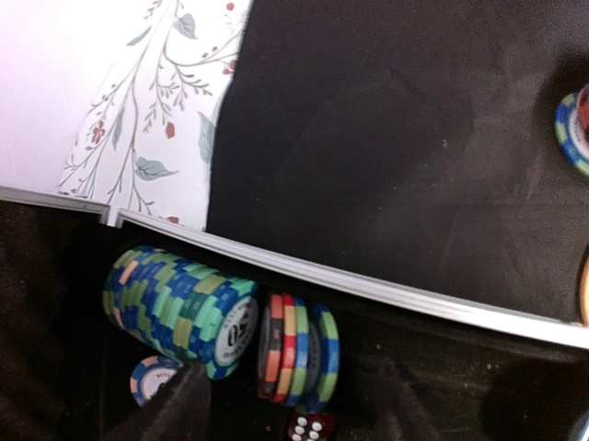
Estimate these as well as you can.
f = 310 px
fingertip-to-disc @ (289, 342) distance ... 0.016 metres.
